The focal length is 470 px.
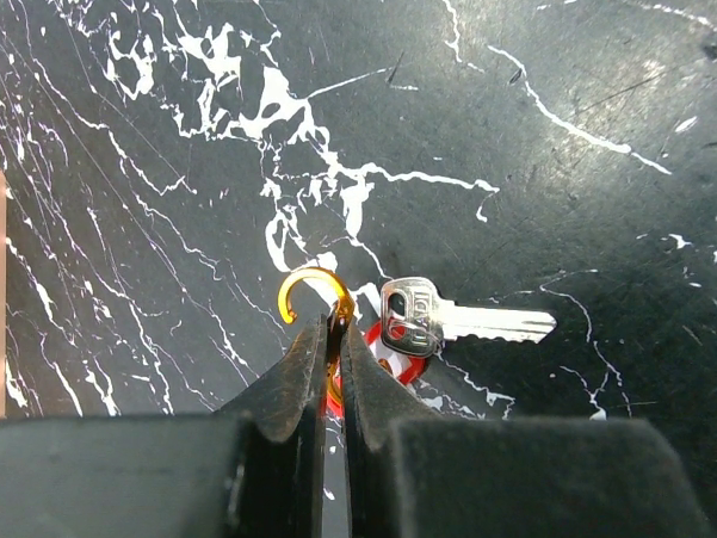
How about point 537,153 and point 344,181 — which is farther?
point 344,181

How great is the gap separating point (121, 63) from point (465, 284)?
0.194 m

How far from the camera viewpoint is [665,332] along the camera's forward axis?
112 millimetres

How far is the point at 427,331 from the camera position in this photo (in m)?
0.145

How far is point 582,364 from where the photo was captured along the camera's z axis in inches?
4.88

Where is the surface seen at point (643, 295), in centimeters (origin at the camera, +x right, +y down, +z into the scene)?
(6.8, 0.6, 11.4)

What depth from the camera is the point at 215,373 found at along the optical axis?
0.704 ft

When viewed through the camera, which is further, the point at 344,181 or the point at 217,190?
the point at 217,190

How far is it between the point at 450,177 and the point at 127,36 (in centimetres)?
17.4

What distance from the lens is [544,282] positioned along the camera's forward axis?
126 mm

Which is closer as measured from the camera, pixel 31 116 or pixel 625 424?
pixel 625 424

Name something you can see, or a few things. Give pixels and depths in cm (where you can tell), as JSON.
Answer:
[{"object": "red-headed key", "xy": [445, 323], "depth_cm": 14.2}, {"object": "orange-yellow keyring", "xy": [314, 289]}]

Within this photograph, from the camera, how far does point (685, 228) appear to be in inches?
4.21

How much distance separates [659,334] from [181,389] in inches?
8.09

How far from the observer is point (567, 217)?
12.0 cm

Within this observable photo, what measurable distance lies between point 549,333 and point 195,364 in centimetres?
16.3

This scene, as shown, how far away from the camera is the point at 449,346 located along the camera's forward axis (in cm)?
14.5

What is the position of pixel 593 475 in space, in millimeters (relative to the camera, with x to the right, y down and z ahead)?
(16, 14, 31)
